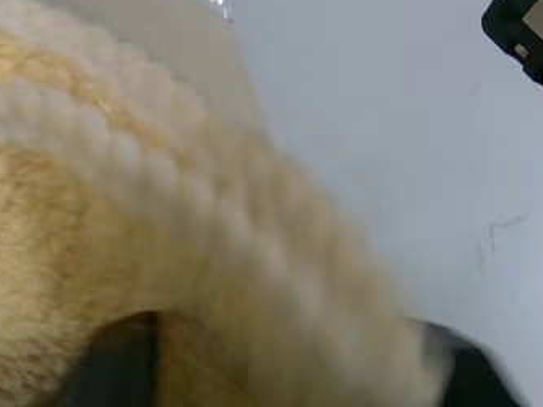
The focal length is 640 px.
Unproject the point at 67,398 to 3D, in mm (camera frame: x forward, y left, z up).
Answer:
(70, 24, -22)

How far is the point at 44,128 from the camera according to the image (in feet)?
0.301

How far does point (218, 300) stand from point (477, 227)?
0.840 meters

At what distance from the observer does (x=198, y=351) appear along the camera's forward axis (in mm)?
83

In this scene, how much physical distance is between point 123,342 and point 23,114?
38mm

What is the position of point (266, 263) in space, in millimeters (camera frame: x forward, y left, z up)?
(76, 1, -7)

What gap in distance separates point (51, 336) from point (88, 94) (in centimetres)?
3.6

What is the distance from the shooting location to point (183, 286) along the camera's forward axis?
0.083m

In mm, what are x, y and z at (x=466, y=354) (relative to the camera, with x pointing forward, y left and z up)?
(74, -22, -17)

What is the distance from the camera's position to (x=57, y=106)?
93 mm

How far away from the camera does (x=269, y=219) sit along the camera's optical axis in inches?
3.11

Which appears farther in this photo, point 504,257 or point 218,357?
point 504,257

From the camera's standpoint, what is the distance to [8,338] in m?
0.080

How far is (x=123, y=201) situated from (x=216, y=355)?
2.5cm

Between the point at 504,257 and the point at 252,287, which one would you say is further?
the point at 504,257

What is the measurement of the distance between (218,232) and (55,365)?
2.8 cm

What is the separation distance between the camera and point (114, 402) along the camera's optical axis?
7.0 cm

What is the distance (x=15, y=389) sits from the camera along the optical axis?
7.7cm

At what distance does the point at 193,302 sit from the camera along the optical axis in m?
0.082
